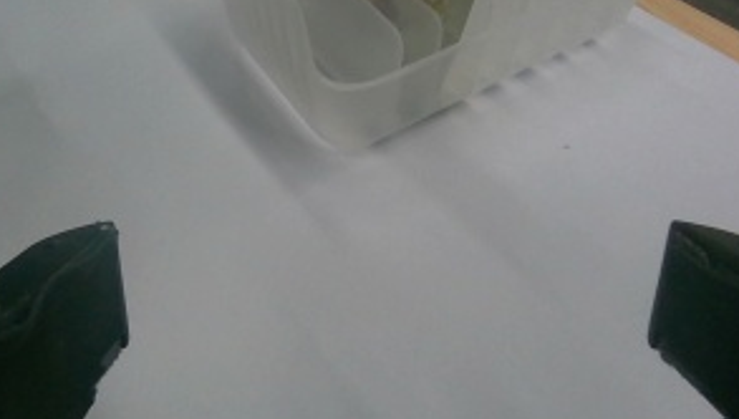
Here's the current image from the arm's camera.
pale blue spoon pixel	Not in view.
bin in view	Yes.
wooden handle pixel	Wooden handle not visible.
